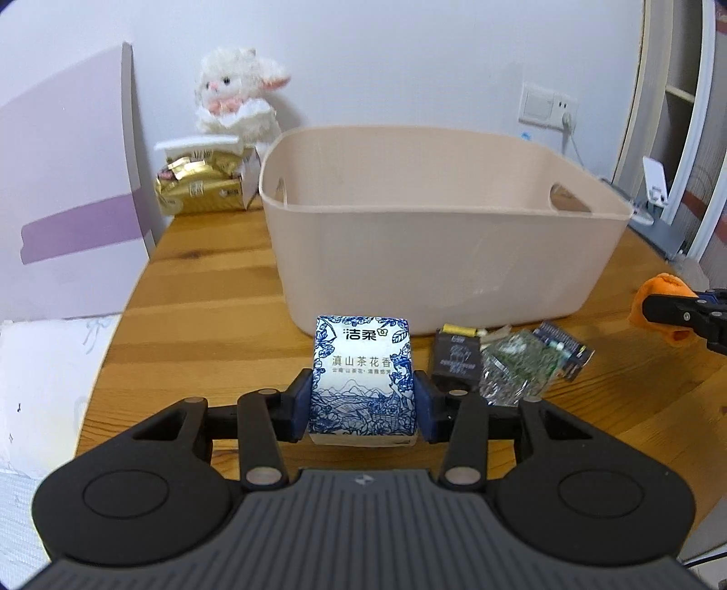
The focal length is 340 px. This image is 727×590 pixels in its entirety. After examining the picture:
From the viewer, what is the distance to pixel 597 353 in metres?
0.256

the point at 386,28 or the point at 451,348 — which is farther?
the point at 386,28

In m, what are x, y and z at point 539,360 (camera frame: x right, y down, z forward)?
(0.125, 0.046, 0.218)

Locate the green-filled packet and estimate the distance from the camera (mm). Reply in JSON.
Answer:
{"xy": [518, 368], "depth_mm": 217}

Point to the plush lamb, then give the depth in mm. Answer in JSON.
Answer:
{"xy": [236, 95], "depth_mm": 434}

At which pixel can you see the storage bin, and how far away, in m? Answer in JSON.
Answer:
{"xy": [436, 254], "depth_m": 0.200}

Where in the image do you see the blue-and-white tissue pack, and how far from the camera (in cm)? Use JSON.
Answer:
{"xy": [362, 381], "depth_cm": 14.4}

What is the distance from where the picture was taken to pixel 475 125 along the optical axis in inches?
25.22

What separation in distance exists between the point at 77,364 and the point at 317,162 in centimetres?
63.1

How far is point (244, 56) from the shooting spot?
1.353ft

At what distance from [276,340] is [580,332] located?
0.278 meters

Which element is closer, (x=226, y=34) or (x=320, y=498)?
(x=320, y=498)

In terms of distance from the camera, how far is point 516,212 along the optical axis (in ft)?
0.598

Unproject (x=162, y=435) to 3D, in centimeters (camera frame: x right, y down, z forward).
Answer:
(-5.7, 3.9, 7.7)

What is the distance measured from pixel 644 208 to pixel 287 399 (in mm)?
940

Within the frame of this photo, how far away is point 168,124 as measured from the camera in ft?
1.713

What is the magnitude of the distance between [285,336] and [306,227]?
11.6 centimetres

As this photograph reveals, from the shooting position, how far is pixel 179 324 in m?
0.274

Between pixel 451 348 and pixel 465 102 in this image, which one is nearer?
pixel 451 348

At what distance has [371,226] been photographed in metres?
0.183

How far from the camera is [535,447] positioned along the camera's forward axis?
0.216ft
